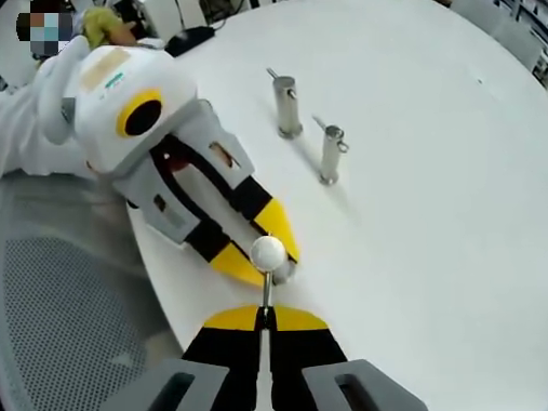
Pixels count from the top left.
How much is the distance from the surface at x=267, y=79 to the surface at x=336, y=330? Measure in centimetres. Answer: 29.2
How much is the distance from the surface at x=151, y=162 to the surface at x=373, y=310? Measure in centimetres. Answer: 19.1
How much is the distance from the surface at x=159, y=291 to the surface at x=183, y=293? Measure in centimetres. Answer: 2.5
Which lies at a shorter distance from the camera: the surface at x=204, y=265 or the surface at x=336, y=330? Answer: surface at x=336, y=330
